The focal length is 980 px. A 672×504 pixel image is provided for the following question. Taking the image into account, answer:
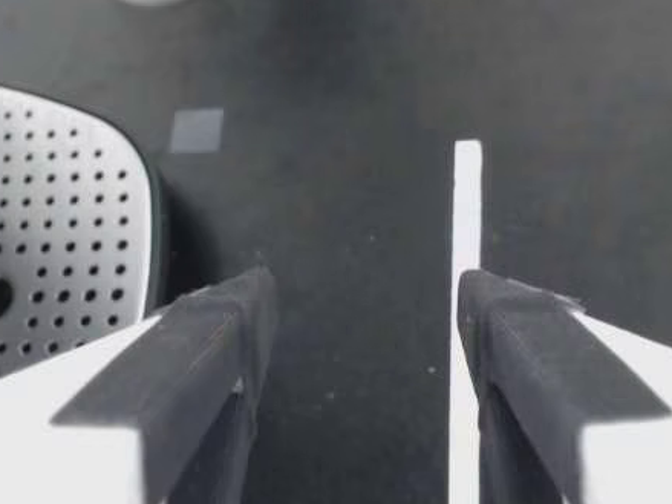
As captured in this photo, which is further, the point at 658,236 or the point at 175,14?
the point at 175,14

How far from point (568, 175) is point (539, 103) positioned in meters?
0.031

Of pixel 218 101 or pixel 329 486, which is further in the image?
pixel 218 101

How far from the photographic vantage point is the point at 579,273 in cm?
32.9

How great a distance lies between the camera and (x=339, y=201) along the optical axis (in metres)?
0.358

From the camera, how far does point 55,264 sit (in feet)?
1.113

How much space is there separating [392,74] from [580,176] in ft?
0.273

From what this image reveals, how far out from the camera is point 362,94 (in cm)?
37.3

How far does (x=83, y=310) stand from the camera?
33.0 cm

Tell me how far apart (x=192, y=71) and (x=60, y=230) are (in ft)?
0.296

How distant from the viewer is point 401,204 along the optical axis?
1.156 ft

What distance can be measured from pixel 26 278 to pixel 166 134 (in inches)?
3.21

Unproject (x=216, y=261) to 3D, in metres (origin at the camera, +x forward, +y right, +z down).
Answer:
(0.359, -0.043, 0.003)

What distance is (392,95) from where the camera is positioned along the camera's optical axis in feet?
1.214

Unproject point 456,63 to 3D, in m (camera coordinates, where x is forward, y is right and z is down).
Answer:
(0.370, 0.046, -0.072)

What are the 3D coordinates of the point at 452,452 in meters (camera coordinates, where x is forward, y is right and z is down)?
(0.315, 0.038, 0.065)

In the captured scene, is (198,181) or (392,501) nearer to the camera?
(392,501)

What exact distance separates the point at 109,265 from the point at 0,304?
0.139 feet

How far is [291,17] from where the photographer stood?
393mm

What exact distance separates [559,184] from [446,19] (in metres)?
0.084

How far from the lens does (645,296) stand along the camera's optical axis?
322 mm
